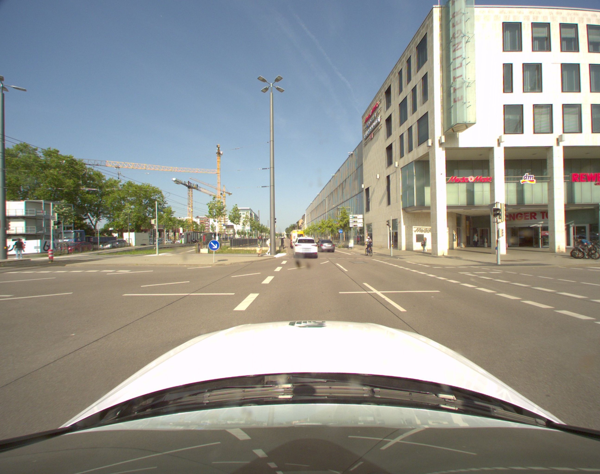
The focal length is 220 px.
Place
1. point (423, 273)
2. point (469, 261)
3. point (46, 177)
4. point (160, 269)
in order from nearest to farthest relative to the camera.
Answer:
1. point (423, 273)
2. point (160, 269)
3. point (469, 261)
4. point (46, 177)

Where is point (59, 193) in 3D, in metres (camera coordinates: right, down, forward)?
(-51.90, -8.86, 47.64)

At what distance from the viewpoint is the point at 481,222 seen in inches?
1233

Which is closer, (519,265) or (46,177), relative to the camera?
(519,265)

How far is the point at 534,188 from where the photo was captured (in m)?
22.7

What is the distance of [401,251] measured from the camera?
2418 cm

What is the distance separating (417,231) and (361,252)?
6518 millimetres

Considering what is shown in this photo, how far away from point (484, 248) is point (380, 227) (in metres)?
11.4

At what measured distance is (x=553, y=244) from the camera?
19.4 metres

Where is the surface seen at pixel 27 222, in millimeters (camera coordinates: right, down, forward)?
(-46457, -2086, 37721)

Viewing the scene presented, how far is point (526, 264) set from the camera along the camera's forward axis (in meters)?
13.0

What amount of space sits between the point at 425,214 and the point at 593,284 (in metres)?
18.7

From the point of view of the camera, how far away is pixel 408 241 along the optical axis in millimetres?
24921

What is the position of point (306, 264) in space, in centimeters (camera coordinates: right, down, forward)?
(13, 170, 1341)

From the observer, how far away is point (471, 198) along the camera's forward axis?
22486mm

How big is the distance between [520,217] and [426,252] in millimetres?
14377

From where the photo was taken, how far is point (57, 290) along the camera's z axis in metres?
6.77

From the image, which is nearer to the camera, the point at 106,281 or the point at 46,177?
the point at 106,281

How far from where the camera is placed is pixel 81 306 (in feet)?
17.0

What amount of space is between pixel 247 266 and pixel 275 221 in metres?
7.33

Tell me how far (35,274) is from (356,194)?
38785 mm

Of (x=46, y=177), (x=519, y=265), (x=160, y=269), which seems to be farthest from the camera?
(x=46, y=177)

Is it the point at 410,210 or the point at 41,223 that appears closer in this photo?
the point at 410,210
